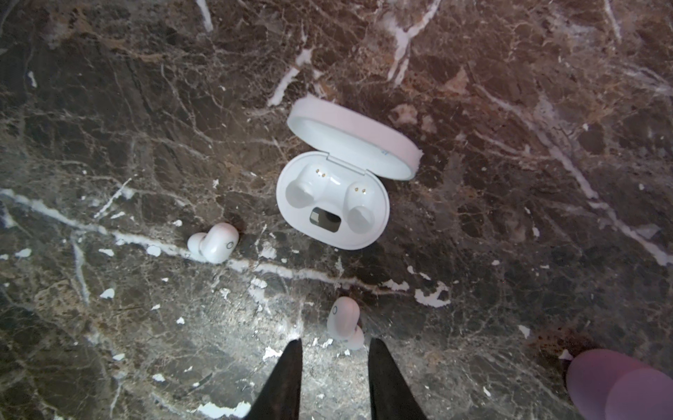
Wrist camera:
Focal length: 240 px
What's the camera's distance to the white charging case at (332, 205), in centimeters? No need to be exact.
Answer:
12cm.
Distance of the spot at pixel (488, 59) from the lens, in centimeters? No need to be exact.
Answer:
14cm.
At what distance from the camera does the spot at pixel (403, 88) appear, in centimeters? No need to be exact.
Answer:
14cm.
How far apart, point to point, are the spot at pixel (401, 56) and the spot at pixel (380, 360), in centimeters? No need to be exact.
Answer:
15cm.
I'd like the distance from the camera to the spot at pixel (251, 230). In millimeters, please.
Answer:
139mm.
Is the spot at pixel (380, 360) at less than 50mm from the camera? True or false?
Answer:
False.
